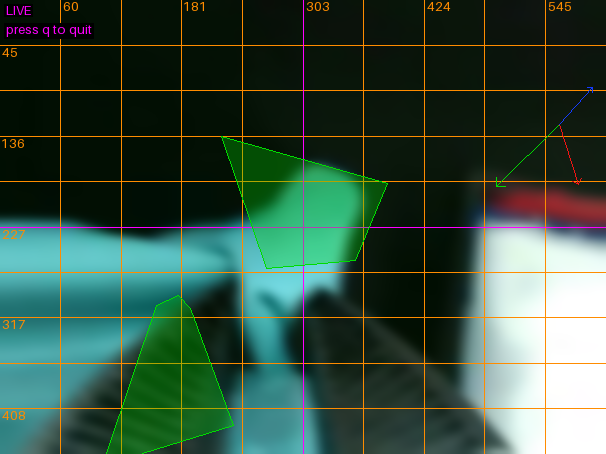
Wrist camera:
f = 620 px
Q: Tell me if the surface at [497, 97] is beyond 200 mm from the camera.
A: Yes.
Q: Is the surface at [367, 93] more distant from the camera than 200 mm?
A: Yes.
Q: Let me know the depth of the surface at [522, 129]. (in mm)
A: 293
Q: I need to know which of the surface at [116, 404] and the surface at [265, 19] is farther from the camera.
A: surface at [265, 19]
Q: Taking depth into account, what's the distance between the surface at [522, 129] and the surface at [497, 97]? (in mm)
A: 19
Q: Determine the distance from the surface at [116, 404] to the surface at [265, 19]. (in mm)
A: 231
